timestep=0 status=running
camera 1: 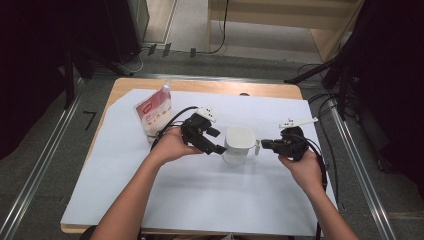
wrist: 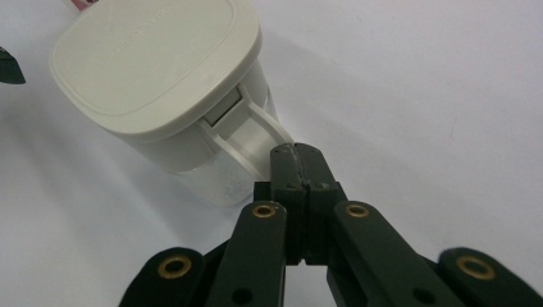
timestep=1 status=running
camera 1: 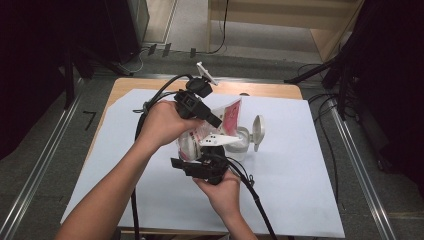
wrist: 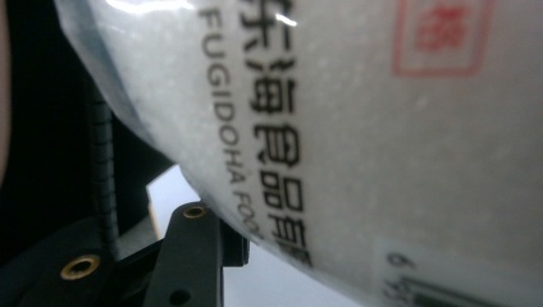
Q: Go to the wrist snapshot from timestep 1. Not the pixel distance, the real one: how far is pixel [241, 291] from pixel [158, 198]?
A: I'd say 20.7cm.
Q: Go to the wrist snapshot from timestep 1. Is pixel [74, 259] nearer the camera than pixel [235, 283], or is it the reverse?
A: Pixel [74, 259] is nearer the lens.
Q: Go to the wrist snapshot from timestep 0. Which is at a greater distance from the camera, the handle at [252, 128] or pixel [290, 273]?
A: Pixel [290, 273] is the farther one.
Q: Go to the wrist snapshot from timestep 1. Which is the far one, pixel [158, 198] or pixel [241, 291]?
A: It's pixel [158, 198].
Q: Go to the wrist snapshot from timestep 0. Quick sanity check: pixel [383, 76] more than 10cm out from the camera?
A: Yes
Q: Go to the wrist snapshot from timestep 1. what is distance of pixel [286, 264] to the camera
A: The camera is 23.9cm from pixel [286, 264].
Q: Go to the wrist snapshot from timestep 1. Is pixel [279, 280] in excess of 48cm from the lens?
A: No
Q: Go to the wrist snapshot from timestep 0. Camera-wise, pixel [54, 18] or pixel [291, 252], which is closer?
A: Pixel [291, 252] is nearer the lens.
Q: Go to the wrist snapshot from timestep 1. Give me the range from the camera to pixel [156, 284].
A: The depth is 6.2cm.
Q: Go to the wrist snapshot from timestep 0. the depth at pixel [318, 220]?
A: 8.0cm, roughly.
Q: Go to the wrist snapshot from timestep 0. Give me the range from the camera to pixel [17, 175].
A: Roughly 24.7cm.
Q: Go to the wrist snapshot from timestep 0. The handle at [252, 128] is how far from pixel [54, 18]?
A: Best guess: 38.5cm.
